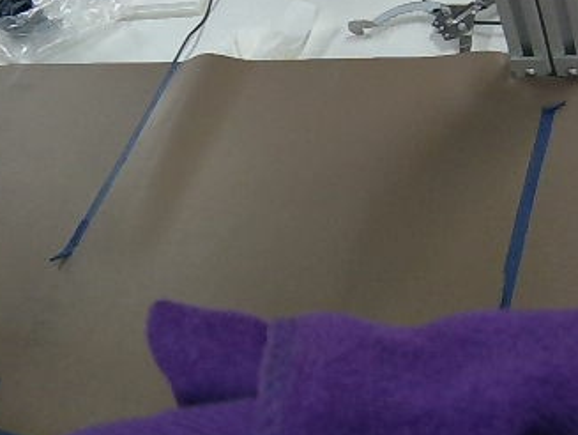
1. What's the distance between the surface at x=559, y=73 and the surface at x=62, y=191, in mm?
475 mm
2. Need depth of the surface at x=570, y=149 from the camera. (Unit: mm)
592 mm
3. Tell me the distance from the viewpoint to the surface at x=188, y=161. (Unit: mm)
756 mm
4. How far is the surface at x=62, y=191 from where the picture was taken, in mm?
805 mm
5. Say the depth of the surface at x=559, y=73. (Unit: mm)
623 mm
